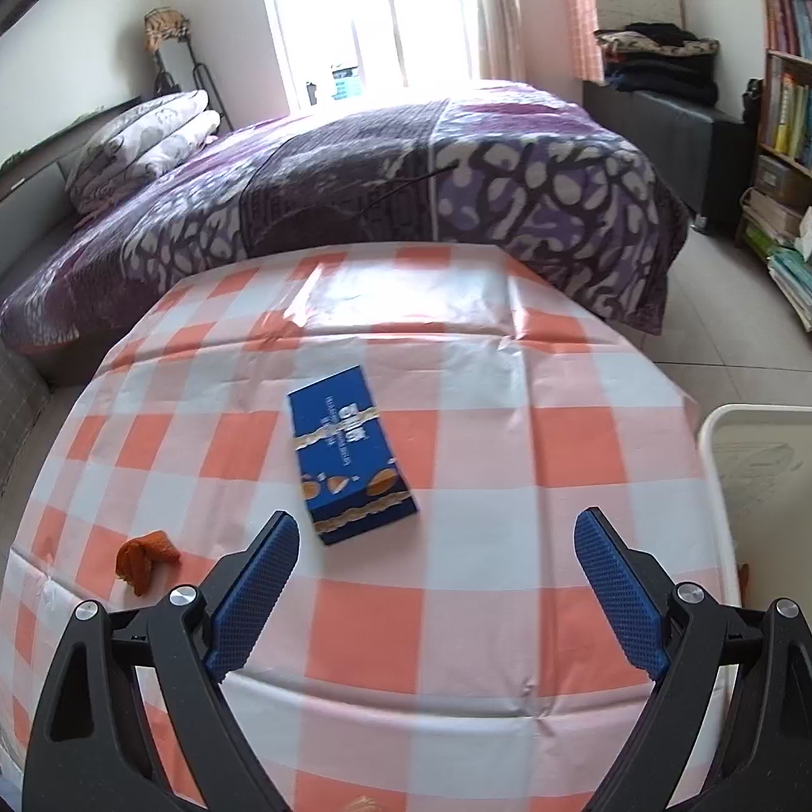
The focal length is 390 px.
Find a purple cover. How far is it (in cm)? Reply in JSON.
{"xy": [383, 169], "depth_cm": 38.4}
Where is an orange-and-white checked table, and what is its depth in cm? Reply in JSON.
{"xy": [476, 388], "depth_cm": 25.1}
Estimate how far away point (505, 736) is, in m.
0.128
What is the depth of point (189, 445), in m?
0.251
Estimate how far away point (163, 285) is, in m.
0.492
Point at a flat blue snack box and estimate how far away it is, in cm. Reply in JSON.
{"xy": [348, 455], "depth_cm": 21.0}
